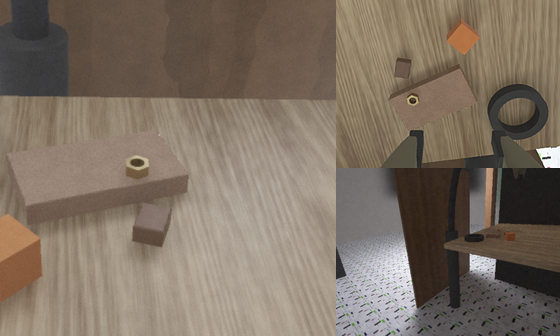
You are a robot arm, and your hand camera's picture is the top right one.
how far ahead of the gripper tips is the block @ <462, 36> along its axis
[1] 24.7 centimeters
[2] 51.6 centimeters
[1]
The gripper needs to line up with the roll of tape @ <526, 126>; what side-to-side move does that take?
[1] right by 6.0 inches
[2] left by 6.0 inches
[1]
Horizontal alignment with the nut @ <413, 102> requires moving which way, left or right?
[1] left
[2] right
[1]
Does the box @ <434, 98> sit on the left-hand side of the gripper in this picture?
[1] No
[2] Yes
[2]
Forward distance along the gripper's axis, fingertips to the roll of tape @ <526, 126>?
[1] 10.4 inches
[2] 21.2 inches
[1]
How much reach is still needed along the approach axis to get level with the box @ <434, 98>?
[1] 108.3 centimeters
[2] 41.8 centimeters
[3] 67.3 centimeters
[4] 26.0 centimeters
[4]
